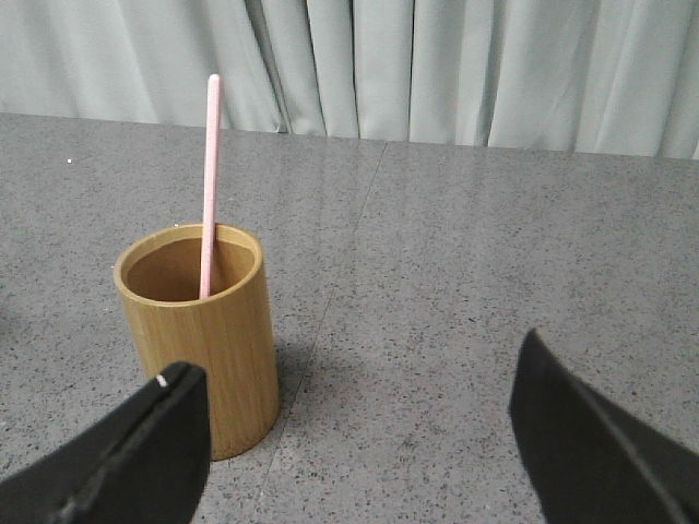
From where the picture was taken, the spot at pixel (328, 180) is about 0.66 m away.
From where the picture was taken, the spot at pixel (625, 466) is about 0.07 m away.
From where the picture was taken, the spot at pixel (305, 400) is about 0.39 m away.
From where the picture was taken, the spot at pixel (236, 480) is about 0.33 m away.
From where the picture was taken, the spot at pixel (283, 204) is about 0.62 m away.
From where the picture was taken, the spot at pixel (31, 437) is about 0.36 m away.
